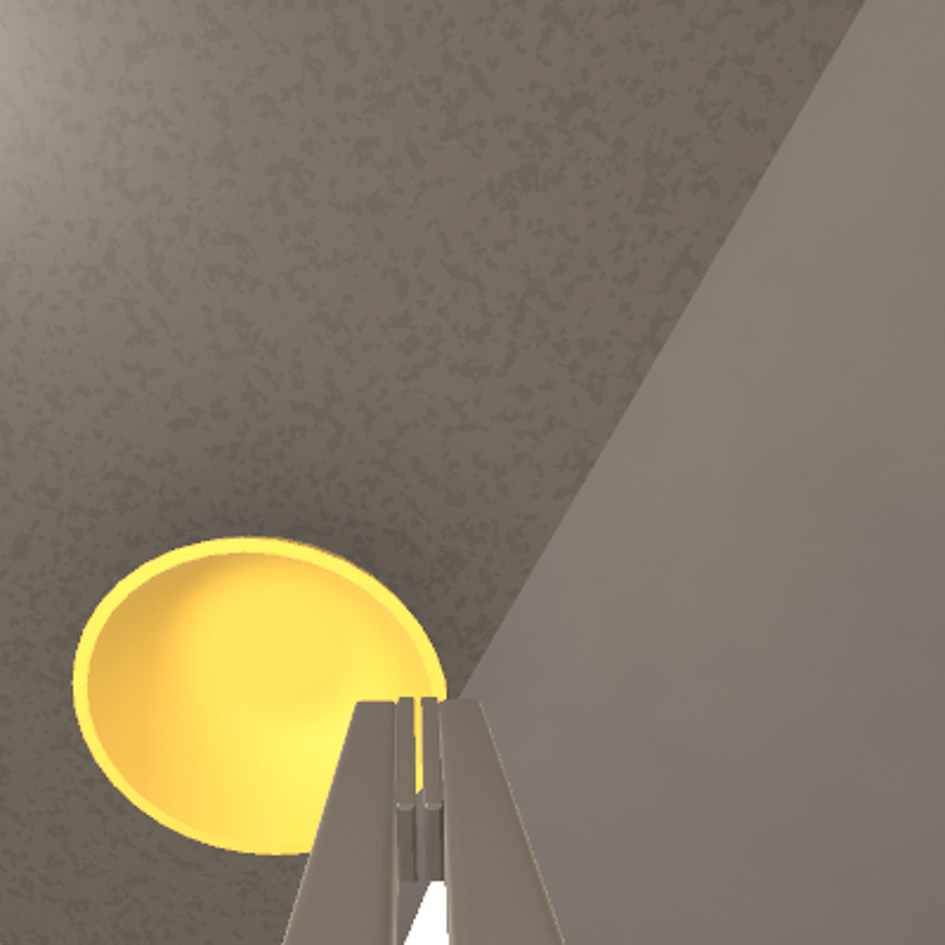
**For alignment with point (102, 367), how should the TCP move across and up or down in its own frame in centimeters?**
Left 6.7 centimeters, up 3.3 centimeters.

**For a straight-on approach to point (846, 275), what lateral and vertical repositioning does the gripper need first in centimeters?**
Right 8.6 centimeters, up 5.3 centimeters.

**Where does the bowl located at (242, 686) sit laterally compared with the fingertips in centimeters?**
Left 4.1 centimeters.

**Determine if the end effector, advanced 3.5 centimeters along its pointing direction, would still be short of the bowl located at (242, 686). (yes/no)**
Yes.

